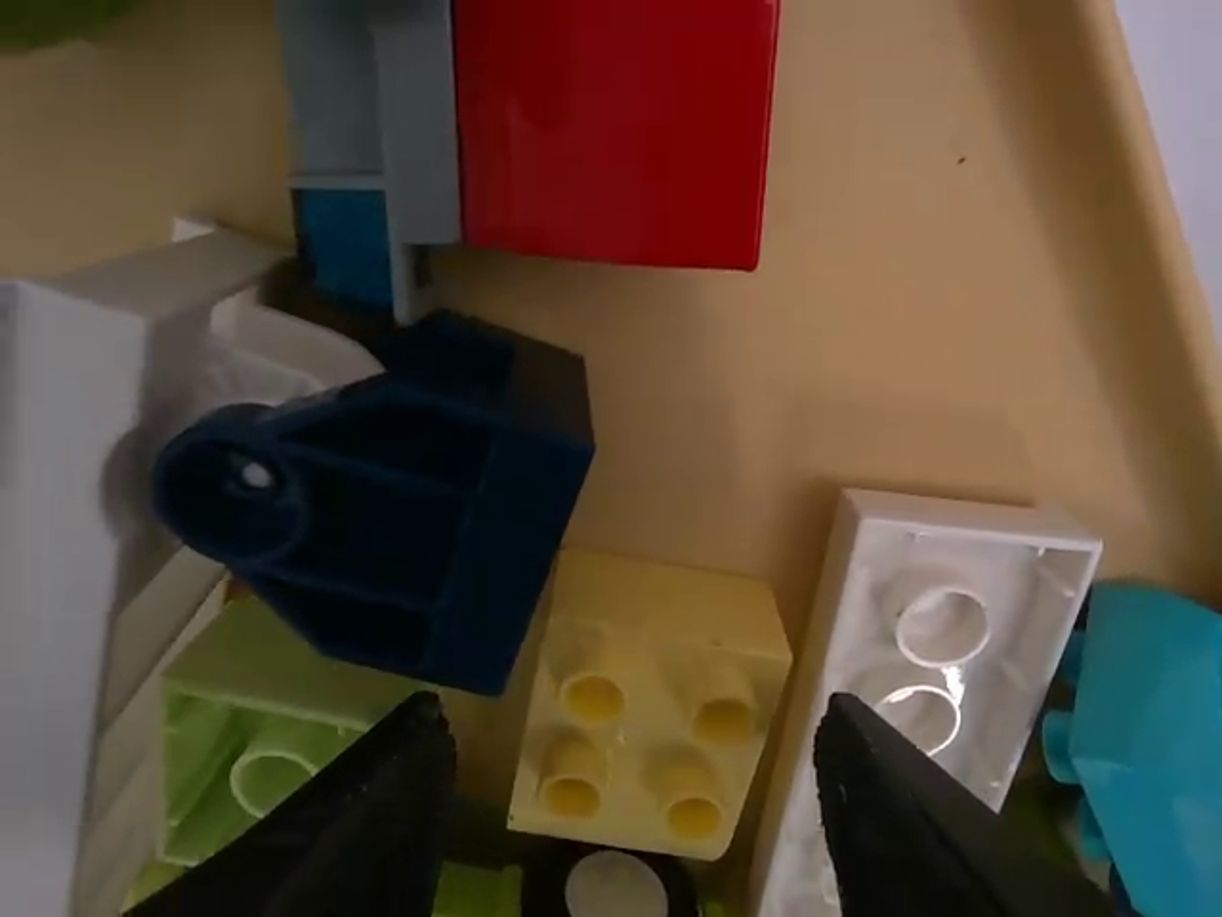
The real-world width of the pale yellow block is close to 31 mm.
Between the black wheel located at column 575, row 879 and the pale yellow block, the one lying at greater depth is the black wheel.
